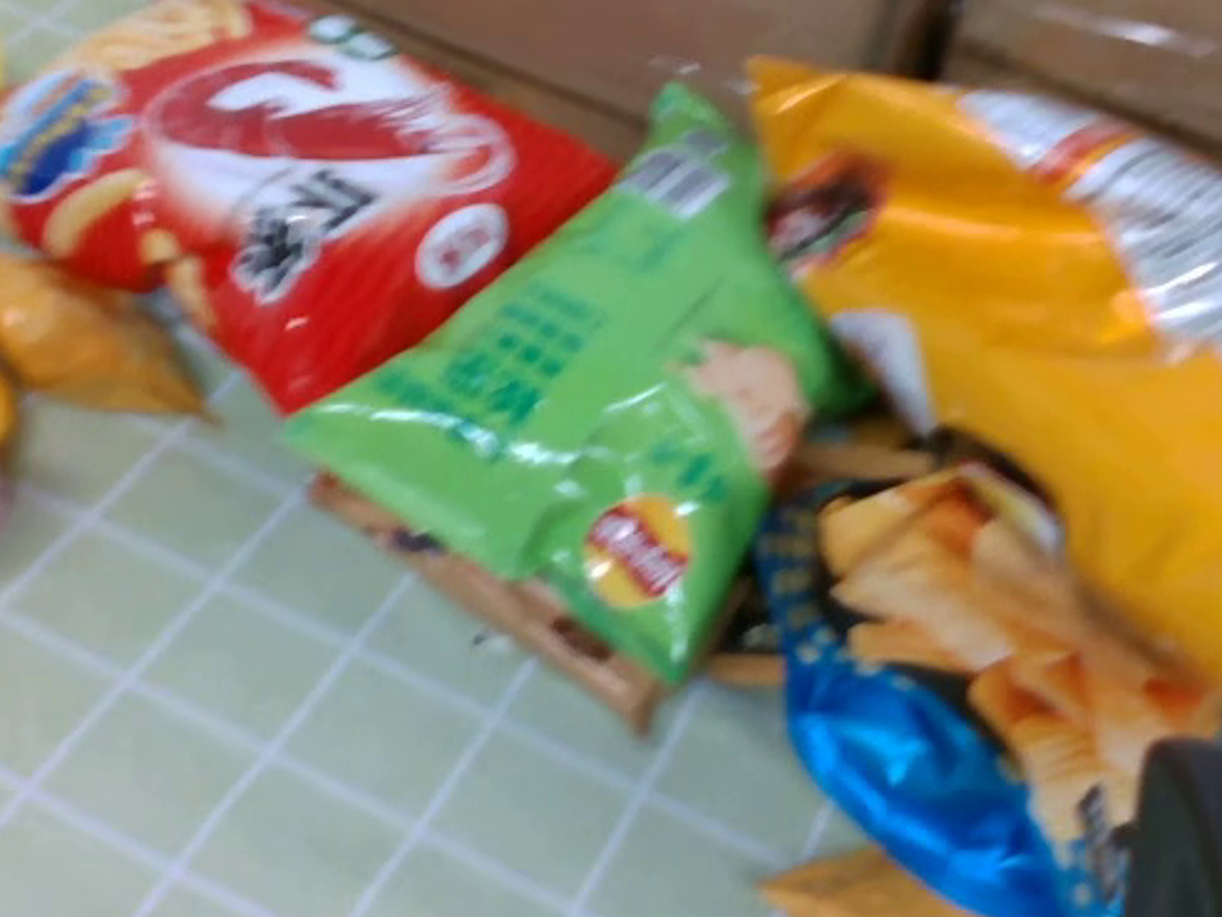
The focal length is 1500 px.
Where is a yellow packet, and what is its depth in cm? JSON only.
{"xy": [78, 339], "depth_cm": 45.3}
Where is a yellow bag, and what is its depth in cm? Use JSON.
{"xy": [1059, 289], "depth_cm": 38.2}
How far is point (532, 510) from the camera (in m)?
0.415
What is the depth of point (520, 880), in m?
0.393
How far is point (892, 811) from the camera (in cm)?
37.9
